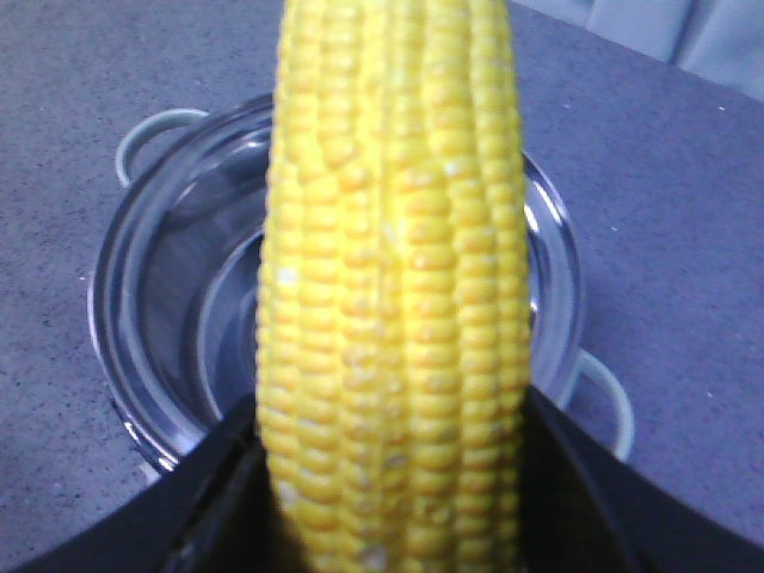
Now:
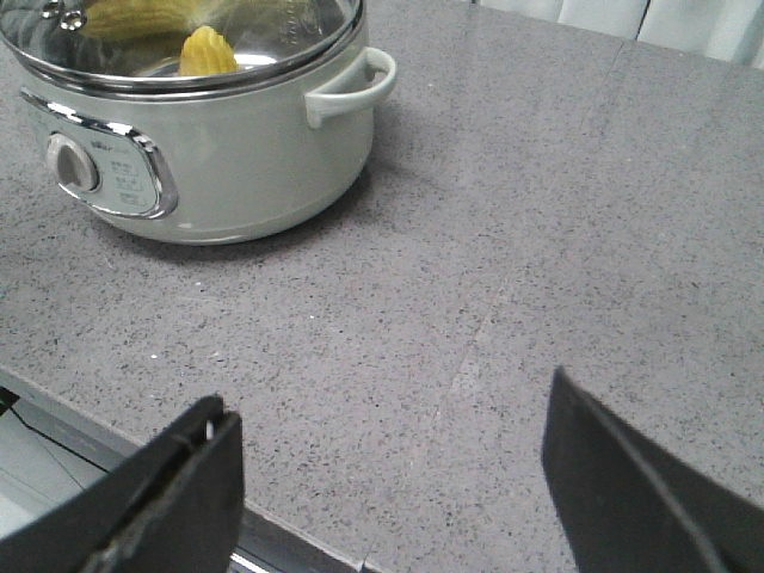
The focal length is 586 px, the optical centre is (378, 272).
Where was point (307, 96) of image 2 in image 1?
hidden
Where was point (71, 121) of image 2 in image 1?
hidden
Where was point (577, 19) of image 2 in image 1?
out of view
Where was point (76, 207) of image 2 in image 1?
hidden
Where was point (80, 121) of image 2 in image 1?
hidden
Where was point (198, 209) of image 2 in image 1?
hidden
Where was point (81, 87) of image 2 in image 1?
hidden
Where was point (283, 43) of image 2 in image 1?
hidden
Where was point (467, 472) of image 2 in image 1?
out of view
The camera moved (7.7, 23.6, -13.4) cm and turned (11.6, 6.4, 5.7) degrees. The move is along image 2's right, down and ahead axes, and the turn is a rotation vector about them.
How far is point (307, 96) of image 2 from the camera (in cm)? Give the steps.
Same point in image 1: hidden, so can't triangulate
Depth ≈ 36.0 cm
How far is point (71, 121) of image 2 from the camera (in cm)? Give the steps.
Same point in image 1: hidden, so can't triangulate
Depth ≈ 35.1 cm
